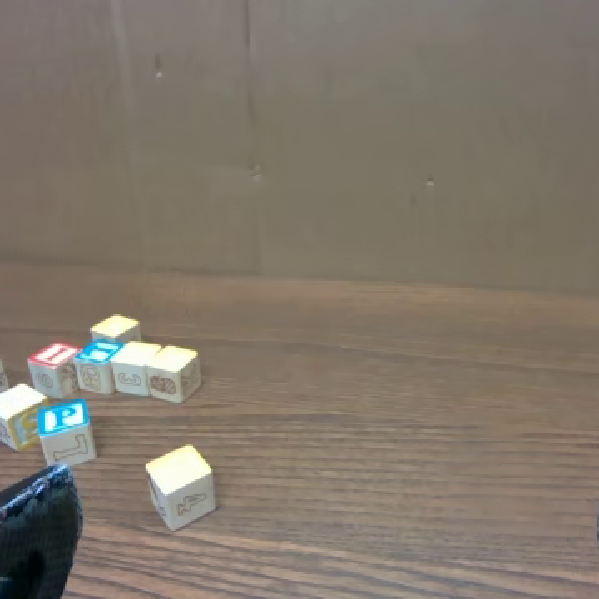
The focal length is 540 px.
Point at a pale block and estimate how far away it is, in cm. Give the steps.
Location: (14, 408)
Edge pixels: (7, 390), (34, 443)
Span in the image = sqrt((34 - 7)**2 + (443 - 390)**2) = 59 px
Physical span ~ 4.2 cm
Distance = focal length * physical span / span in the image = 540 * 4.2 / 59 = 38.4 cm
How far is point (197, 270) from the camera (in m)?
0.66
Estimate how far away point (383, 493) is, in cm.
34.0
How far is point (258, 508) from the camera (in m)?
0.33
